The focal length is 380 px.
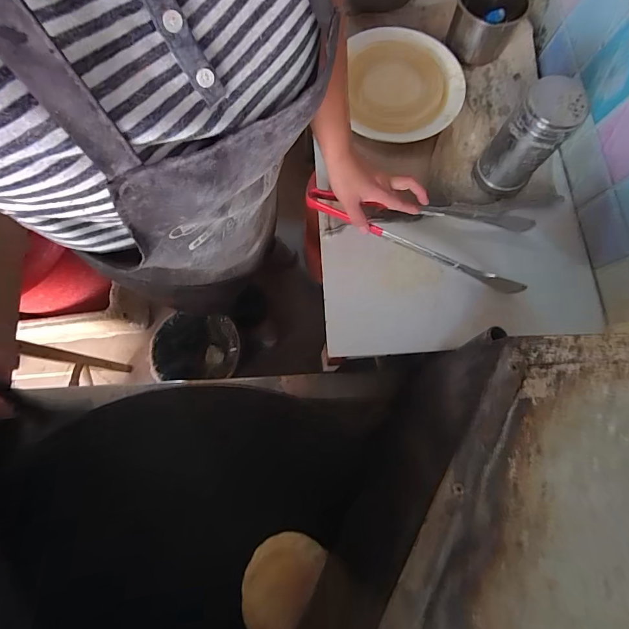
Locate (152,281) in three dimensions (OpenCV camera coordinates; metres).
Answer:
(-0.239, -0.051, 0.550)

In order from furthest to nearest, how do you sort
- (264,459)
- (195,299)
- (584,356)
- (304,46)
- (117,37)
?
(195,299) → (264,459) → (584,356) → (304,46) → (117,37)

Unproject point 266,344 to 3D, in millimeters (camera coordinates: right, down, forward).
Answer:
(-168, 96, 1318)

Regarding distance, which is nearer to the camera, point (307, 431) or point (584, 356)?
point (584, 356)

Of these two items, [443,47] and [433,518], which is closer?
[433,518]

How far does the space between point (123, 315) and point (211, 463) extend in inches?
25.77

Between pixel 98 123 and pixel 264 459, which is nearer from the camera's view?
pixel 98 123

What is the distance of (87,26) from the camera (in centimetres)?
17.0

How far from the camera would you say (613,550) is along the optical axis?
0.927 feet

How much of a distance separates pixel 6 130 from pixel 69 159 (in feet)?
0.11

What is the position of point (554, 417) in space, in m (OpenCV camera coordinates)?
(0.189, 0.079, 0.305)

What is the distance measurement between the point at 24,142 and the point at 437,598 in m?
0.37

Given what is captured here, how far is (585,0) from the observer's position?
1.769ft

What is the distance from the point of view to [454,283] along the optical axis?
0.57 meters

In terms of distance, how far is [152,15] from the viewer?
181 millimetres

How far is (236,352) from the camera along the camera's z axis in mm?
1076

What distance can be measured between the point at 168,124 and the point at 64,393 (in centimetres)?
62.5

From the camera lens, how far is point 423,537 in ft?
0.92

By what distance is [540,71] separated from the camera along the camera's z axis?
0.64 meters

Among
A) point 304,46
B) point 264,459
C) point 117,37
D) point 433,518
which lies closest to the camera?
point 117,37

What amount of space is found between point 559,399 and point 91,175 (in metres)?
0.37

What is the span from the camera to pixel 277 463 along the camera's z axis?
2.268 ft

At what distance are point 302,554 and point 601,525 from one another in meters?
0.40
